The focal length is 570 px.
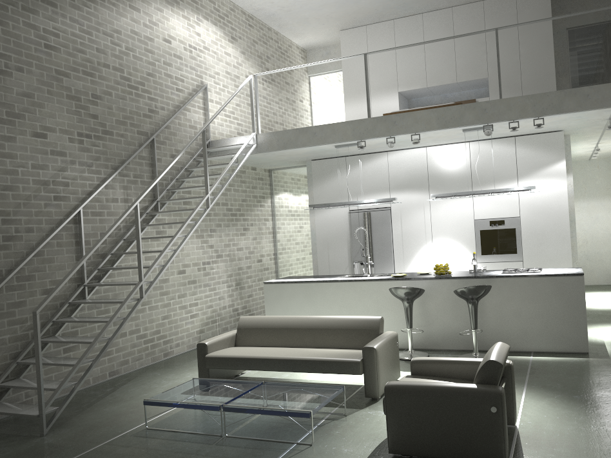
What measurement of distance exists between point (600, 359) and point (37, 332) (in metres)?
6.01

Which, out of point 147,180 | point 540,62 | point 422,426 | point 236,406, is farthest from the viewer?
point 540,62

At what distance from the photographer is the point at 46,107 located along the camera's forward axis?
6.54 m

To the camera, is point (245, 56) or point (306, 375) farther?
point (245, 56)

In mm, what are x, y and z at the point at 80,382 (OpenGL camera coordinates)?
(-2182, -1497, -5576)

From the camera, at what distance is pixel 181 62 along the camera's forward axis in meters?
8.96

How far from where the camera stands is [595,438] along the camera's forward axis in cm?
424

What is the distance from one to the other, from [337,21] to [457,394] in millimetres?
9584

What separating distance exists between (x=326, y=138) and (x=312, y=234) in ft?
7.54

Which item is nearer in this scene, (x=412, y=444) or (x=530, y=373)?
(x=412, y=444)

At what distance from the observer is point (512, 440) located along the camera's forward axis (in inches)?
170

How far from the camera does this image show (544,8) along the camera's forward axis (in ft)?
35.0

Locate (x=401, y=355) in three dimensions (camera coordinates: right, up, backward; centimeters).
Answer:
(122, -161, -724)

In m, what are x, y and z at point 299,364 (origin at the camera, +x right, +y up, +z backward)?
(-0.06, -1.38, -5.79)

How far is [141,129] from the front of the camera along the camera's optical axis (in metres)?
8.01

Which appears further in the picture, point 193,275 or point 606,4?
point 606,4

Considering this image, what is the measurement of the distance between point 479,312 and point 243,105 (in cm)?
582

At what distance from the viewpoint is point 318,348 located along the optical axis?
640 cm

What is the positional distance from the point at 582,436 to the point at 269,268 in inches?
295

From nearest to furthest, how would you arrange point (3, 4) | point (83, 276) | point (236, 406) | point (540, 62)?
point (236, 406), point (3, 4), point (83, 276), point (540, 62)

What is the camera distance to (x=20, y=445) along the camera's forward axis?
4.96m

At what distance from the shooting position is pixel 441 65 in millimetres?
11476

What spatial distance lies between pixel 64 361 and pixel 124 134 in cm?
322
